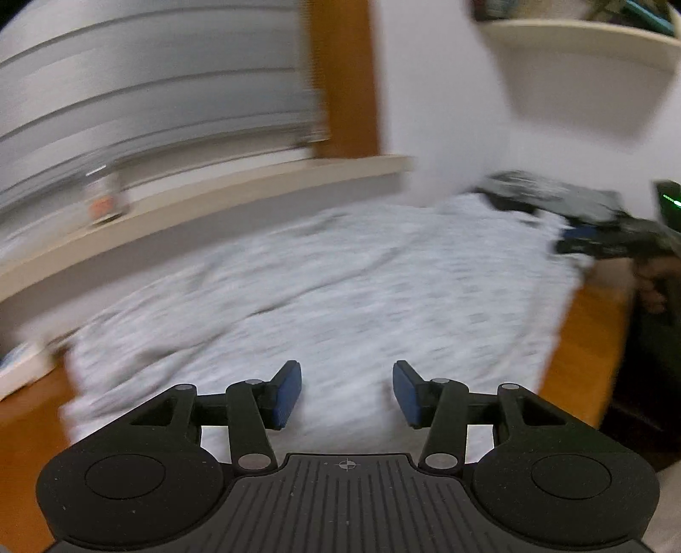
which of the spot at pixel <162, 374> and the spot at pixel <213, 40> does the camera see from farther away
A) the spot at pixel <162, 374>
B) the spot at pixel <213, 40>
B

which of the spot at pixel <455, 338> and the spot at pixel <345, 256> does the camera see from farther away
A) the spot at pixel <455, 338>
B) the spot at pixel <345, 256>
B

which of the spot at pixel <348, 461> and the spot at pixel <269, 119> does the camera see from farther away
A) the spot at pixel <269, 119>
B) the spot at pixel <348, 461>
A

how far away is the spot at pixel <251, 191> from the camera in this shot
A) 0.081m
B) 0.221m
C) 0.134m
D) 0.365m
D

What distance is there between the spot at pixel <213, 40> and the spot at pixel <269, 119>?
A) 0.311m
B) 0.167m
B

